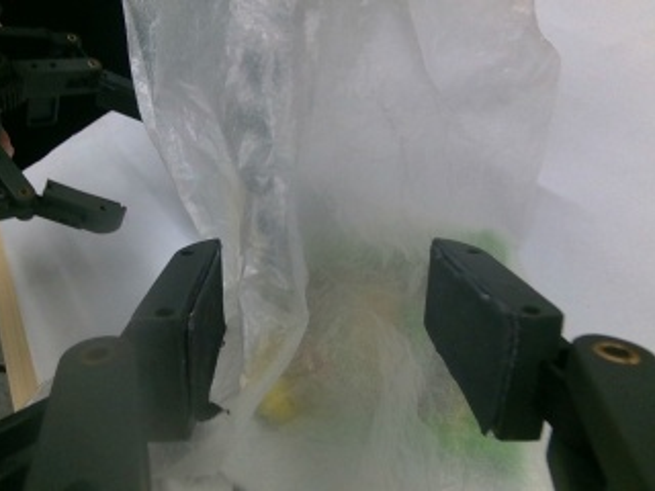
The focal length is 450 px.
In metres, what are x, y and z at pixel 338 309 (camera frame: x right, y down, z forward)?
(0.006, 0.035, 0.246)

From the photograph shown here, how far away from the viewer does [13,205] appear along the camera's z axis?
0.662 ft

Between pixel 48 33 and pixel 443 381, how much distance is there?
29.8 cm

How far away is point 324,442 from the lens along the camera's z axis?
0.22 meters

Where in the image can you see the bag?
[334,154]

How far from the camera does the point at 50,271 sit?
322 mm

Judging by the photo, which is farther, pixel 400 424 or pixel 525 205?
pixel 525 205

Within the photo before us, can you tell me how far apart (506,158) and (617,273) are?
0.08 meters

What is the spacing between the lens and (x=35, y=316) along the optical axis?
0.30 m

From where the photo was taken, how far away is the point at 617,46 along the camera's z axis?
308 mm

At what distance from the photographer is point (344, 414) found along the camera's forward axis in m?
0.22

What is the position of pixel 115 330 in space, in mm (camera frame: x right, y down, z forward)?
(-140, 56, 282)

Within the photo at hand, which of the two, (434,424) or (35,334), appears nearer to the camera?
(434,424)

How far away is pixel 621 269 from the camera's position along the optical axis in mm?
234

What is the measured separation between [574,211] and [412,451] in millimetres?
154

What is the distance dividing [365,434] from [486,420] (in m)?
0.15

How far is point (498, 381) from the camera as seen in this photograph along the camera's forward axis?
0.08m

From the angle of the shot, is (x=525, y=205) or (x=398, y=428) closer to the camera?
(x=398, y=428)
